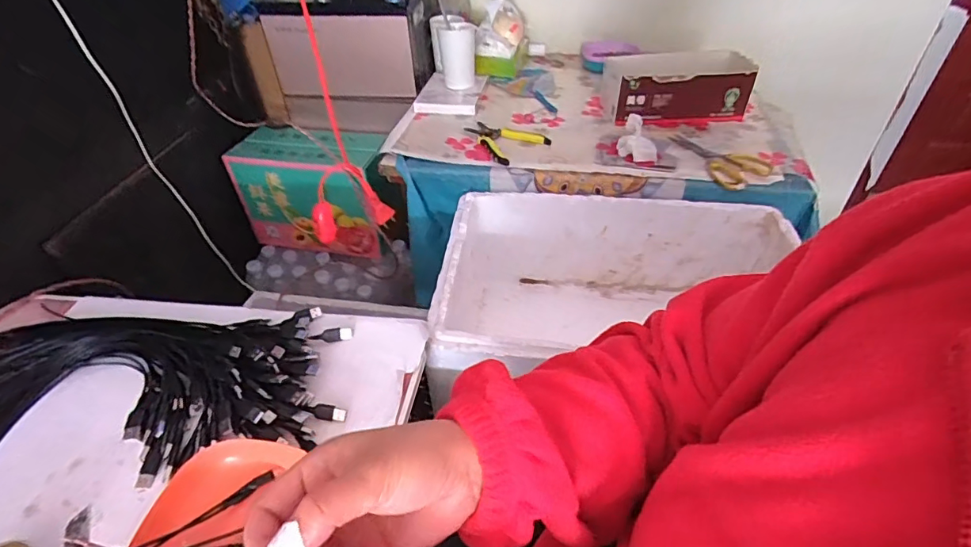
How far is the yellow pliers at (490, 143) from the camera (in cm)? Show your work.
Opposite edges: (463, 127), (550, 144)
Real size across the line of sight: about 16.7 cm
Size in pixels = sqrt((550 - 463)^2 + (144 - 127)^2) = 89 px
Focal length: about 500 px
Depth = focal length * real size / size in pixels = 500 * 16.7 / 89 = 93.8 cm
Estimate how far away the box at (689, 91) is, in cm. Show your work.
Opposite edges: (600, 92), (754, 84)
Real size across the line of sight: about 30.6 cm
Size in pixels = sqrt((754 - 600)^2 + (92 - 84)^2) = 154 px
Depth = focal length * real size / size in pixels = 500 * 30.6 / 154 = 99.4 cm
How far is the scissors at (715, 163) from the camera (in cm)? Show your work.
Opposite edges: (668, 137), (774, 168)
Real size across the line of sight: about 19.2 cm
Size in pixels = sqrt((774 - 668)^2 + (168 - 137)^2) = 110 px
Depth = focal length * real size / size in pixels = 500 * 19.2 / 110 = 87.3 cm
